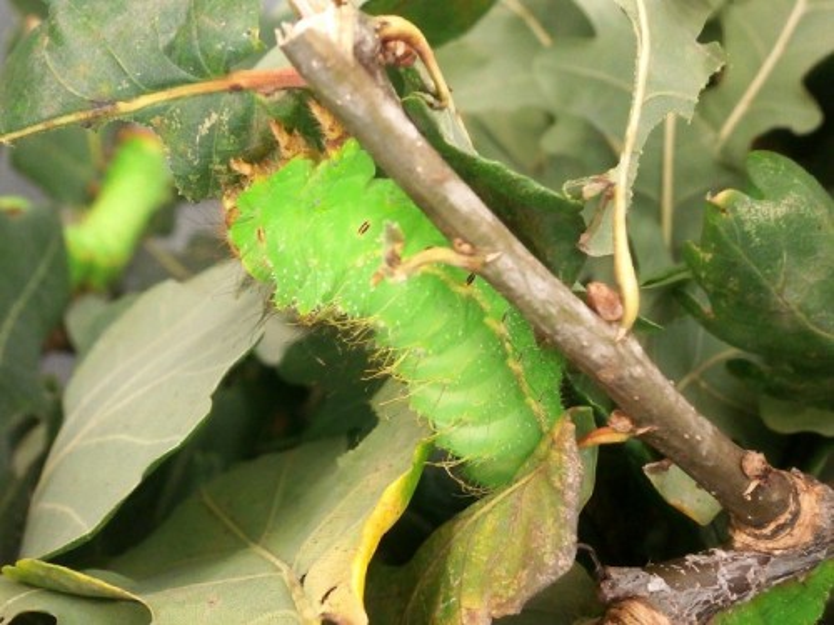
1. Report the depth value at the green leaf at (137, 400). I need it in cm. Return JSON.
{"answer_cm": 26.1}
